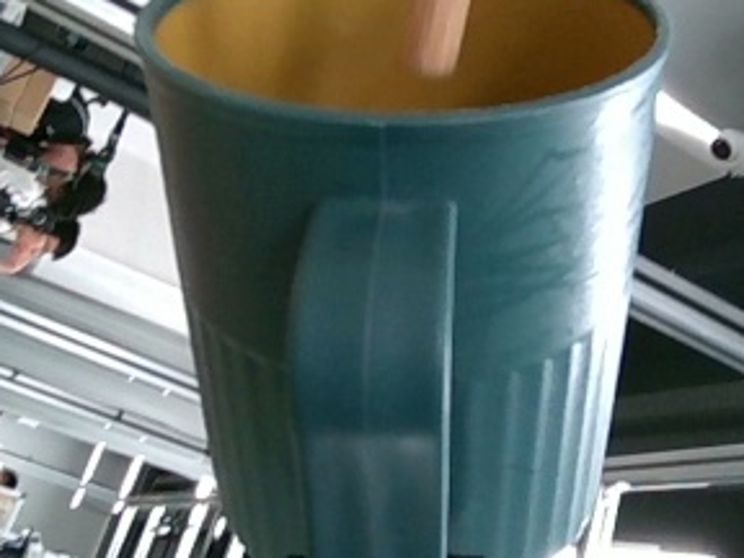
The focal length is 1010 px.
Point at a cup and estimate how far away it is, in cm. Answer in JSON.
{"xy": [406, 246], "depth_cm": 10.8}
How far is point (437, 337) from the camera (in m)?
0.10
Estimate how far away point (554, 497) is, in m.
0.14
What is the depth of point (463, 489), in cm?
13.8
